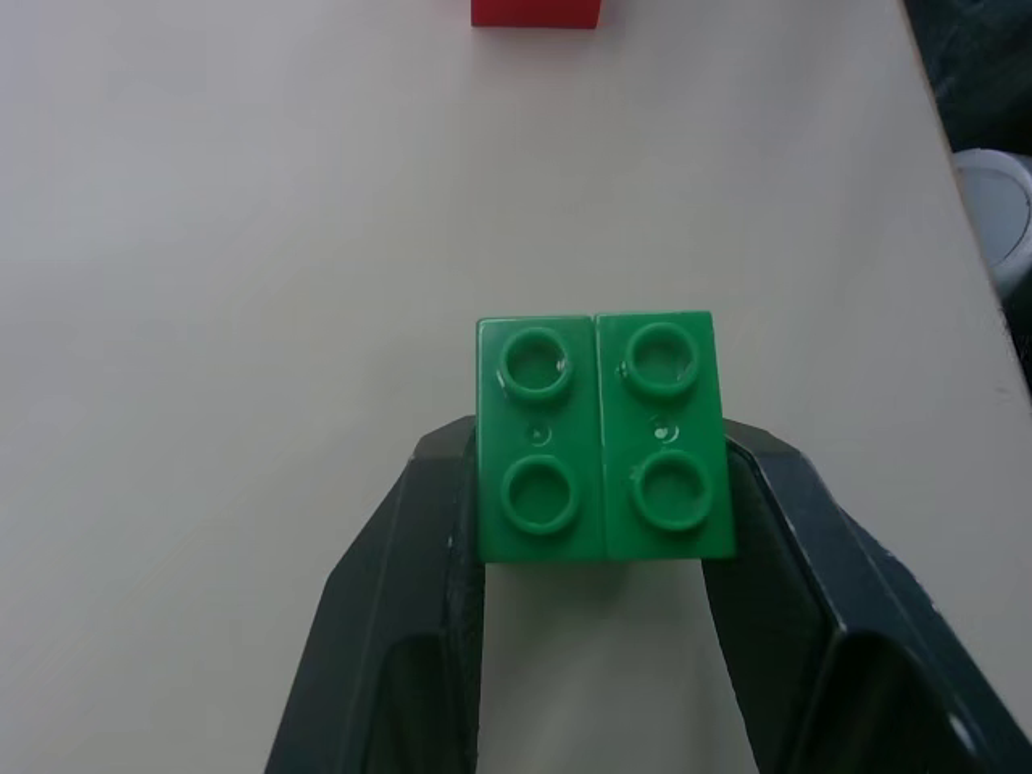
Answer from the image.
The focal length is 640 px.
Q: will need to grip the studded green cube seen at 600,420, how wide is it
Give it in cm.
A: That'd be about 3.1cm.
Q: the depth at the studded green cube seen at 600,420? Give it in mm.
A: It's roughly 82mm from the lens.
